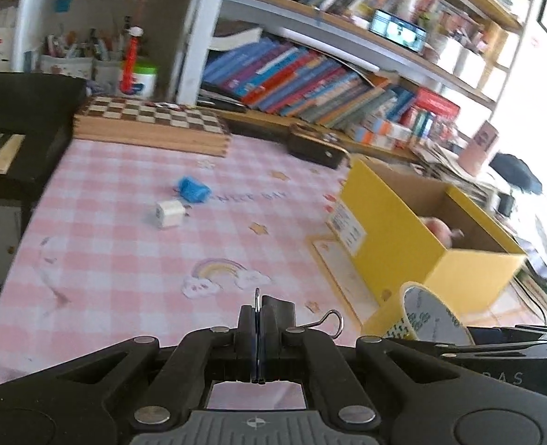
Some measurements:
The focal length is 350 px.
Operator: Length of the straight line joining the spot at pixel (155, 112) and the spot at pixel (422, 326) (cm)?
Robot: Approx. 57.2 centimetres.
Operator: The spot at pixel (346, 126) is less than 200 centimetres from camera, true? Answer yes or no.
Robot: Yes.
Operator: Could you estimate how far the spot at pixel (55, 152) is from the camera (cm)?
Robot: Approx. 45.8 centimetres.
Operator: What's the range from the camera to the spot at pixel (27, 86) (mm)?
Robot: Approx. 527 millimetres.
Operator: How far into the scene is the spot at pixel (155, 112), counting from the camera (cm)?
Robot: Approx. 60.9 centimetres.
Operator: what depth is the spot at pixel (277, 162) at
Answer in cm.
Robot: Approx. 70.4 centimetres.
